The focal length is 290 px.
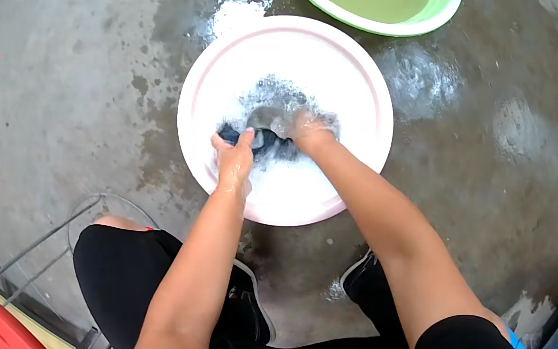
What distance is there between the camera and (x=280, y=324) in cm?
72.1

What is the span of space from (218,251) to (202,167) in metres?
0.179

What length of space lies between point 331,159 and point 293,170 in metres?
0.092

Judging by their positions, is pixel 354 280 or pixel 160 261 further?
pixel 354 280

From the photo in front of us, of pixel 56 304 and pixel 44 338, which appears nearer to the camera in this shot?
pixel 44 338

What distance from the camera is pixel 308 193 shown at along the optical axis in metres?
0.509

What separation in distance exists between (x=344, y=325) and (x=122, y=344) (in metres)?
0.582

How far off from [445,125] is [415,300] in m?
0.457

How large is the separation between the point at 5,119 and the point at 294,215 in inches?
36.42

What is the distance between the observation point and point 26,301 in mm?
772

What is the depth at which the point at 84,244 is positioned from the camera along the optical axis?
13.86 inches

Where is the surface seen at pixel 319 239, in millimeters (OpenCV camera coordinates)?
(93, 147, 648)

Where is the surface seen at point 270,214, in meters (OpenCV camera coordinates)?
(-0.014, 0.069, 0.507)

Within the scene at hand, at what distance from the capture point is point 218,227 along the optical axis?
37.1cm

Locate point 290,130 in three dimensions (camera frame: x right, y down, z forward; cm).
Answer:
(2.1, -7.6, 50.4)

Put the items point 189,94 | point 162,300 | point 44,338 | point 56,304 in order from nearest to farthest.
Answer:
point 162,300, point 189,94, point 44,338, point 56,304

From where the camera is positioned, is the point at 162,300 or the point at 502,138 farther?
the point at 502,138

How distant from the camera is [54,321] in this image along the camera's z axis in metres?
0.785

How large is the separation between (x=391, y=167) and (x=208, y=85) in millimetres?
402

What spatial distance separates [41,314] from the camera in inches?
30.73

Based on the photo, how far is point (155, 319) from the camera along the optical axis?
0.288m

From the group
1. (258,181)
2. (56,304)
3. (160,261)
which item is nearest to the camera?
(160,261)

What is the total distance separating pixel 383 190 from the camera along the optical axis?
368 millimetres
